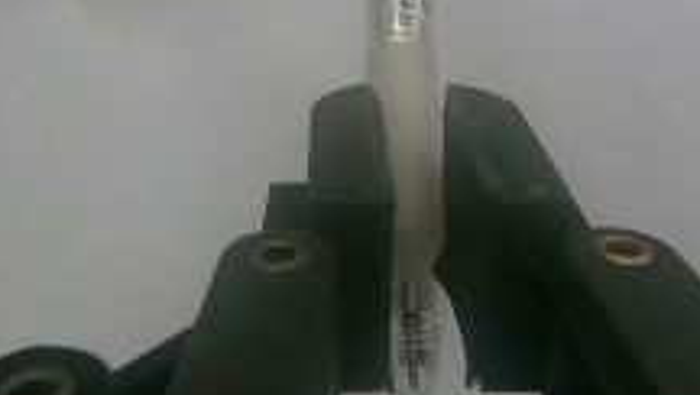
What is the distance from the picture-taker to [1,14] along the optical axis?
0.869 ft

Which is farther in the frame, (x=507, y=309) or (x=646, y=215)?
(x=646, y=215)

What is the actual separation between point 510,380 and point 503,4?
0.201 m

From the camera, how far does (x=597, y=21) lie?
252mm

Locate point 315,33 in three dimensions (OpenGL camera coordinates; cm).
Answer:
(-1.2, 6.0, -25.3)

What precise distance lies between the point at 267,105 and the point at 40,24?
98mm

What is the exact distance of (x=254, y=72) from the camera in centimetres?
24.3

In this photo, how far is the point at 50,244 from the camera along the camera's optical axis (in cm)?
20.8

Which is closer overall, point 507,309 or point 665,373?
point 665,373

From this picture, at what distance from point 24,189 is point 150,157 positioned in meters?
0.039

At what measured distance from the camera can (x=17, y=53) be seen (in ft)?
0.829

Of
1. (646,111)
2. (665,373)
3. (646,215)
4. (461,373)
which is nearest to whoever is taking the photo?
(665,373)

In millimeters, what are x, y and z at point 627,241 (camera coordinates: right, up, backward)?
(30, -5, -76)

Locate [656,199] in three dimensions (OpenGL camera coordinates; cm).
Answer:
(9.1, 0.0, -20.9)

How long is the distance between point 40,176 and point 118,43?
6.0cm

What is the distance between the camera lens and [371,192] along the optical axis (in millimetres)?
81

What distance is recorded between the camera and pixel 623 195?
210 mm

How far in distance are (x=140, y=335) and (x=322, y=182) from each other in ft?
0.415

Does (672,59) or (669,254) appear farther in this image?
(672,59)

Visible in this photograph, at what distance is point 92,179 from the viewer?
0.221m

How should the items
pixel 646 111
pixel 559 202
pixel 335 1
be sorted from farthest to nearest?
pixel 335 1 > pixel 646 111 > pixel 559 202

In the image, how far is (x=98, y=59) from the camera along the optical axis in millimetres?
250

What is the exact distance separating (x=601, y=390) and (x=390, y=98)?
5.3cm
